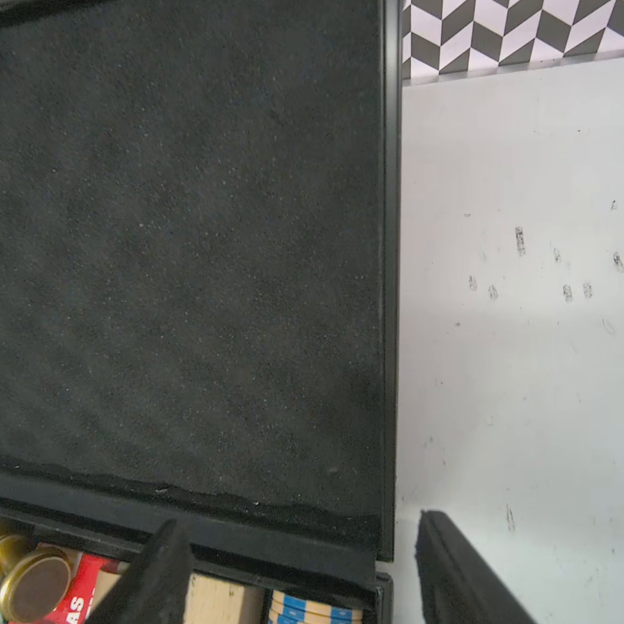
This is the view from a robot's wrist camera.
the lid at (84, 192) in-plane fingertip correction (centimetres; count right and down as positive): (-7, -6)
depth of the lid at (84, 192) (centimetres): 14
